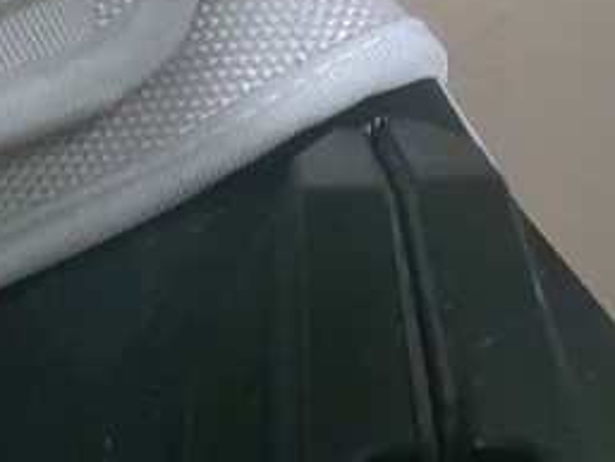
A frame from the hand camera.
> Say the depth of point (192, 116). No need to be exact. Use a full sentence.
In camera coordinates, point (192, 116) has a depth of 9 cm.
> Give me the depth of point (300, 180). No need to be exact. Use a full sentence.
In this image, the depth of point (300, 180) is roughly 8 cm.
> Give me the direct distance from point (300, 180) to point (53, 111). No need to be exact. Use a full sentence.
The distance from point (300, 180) to point (53, 111) is 2 cm.
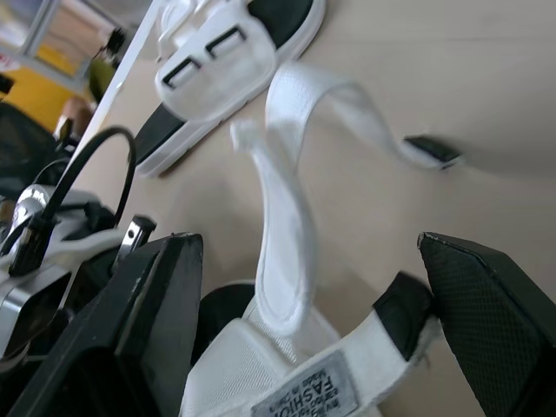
> Say the depth of point (495, 28). No need to be exact. Use a full sentence.
In camera coordinates, point (495, 28) has a depth of 17 cm.
> Give me the depth of point (458, 303). No need to be exact. Use a full sentence.
In this image, the depth of point (458, 303) is roughly 8 cm.
> Give me the direct distance from point (376, 261) to point (195, 185). No need to be exact. Use a full sentence.
The distance from point (376, 261) to point (195, 185) is 20 cm.
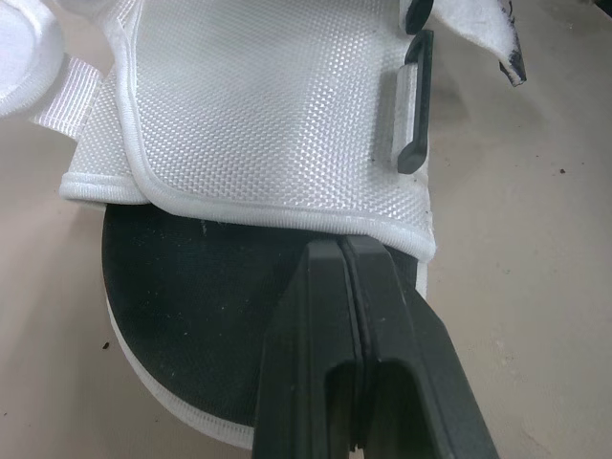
> Say the depth of point (34, 65). No need to be exact. Use a full sentence.
In camera coordinates, point (34, 65) has a depth of 11 cm.
> Give me the depth of point (229, 253). No need to be exact. Use a full sentence.
In this image, the depth of point (229, 253) is roughly 10 cm.
> Give me the direct distance from point (34, 65) to point (309, 92). No need to be exact. Use a full sentence.
The distance from point (34, 65) to point (309, 92) is 8 cm.
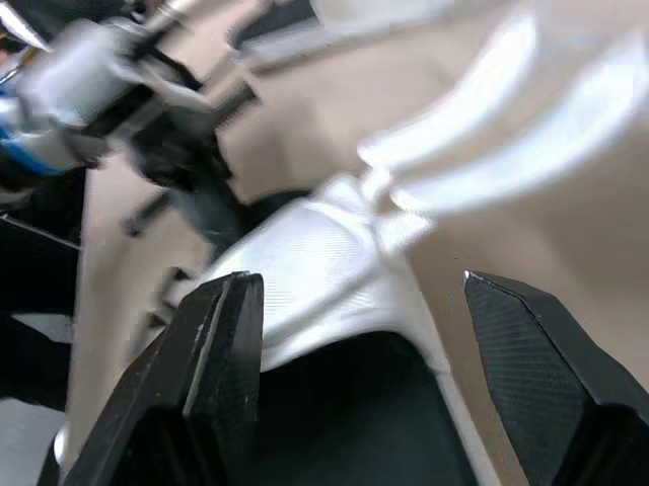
> Say the depth of point (142, 358). No need to be exact. Use a full sentence.
In camera coordinates, point (142, 358) has a depth of 6 cm.
> Give me the depth of point (229, 250). No need to be exact. Use a full sentence.
In this image, the depth of point (229, 250) is roughly 22 cm.
> Give me the direct distance from point (142, 358) to point (134, 48). No need to be exact. Use a full sentence.
The distance from point (142, 358) to point (134, 48) is 19 cm.
